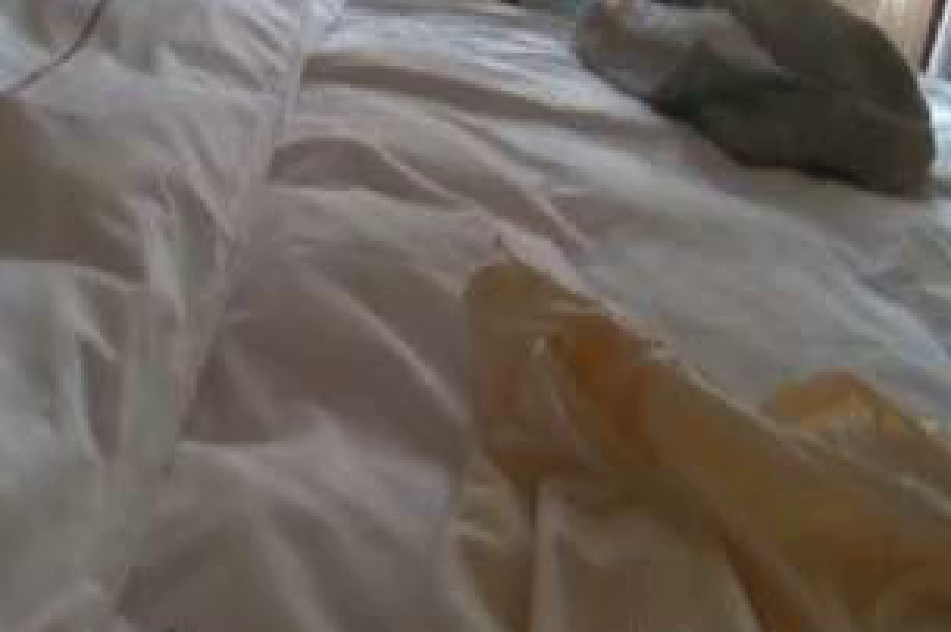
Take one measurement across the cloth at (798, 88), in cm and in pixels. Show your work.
True span ≈ 37.9 cm
Opposite edges: (665, 7), (930, 168)
Span in the image = sqrt((930 - 665)^2 + (168 - 7)^2) = 310 px
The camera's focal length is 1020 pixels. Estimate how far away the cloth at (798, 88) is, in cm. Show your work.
Distance = focal length * true span / span in the image = 1020 * 37.9 / 310 = 124.7 cm
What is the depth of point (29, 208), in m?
0.598
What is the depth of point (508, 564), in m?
0.458
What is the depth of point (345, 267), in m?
0.699
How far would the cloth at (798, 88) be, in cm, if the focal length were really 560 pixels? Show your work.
Distance = focal length * true span / span in the image = 560 * 37.9 / 310 = 68.5 cm
